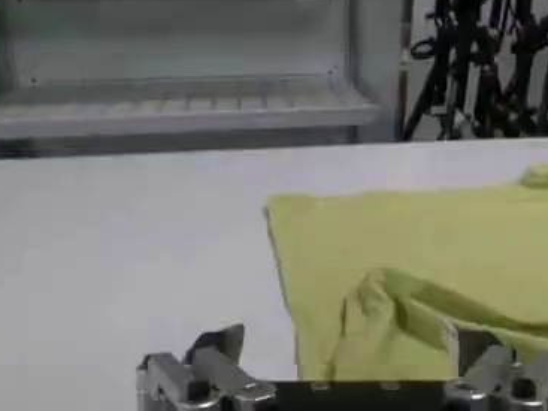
Judging by eye, the surface at <353, 244> is 0.39 metres from the camera.
In this photo, of the surface at <170, 328> and the surface at <269, 192>, the one closer to the camera is the surface at <170, 328>.
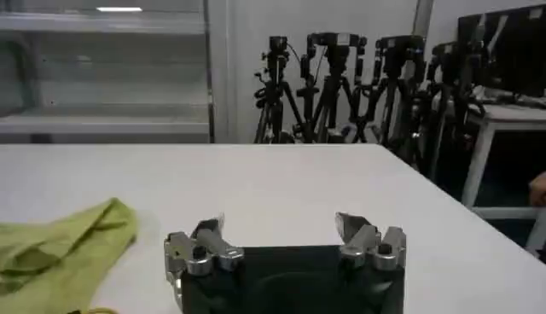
Judging by eye, the surface at <94, 29> is 0.97 metres from the camera.
In this photo, of the surface at <128, 68> and the surface at <51, 299>, the one closer to the camera is the surface at <51, 299>.
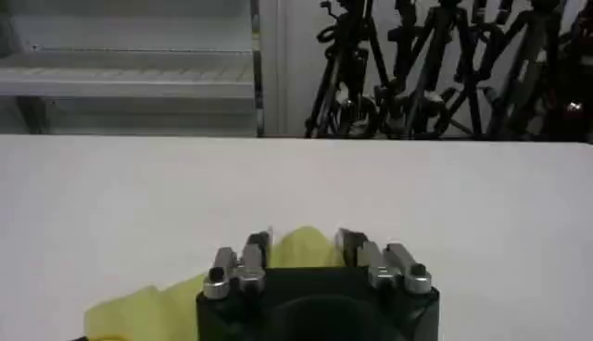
Judging by eye, the surface at <103, 37> is 1.00 metres from the camera.
In this photo, of the surface at <312, 78> and the surface at <275, 197>, the one closer to the camera is the surface at <275, 197>.
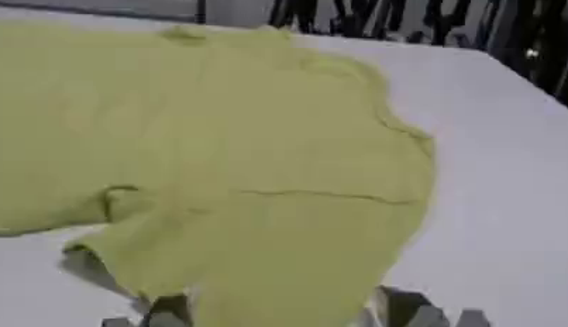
Judging by eye, the surface at <385, 172> is 0.36 metres from the camera.
In this photo, of the surface at <28, 3> and the surface at <563, 195>, the one closer to the camera is the surface at <563, 195>.
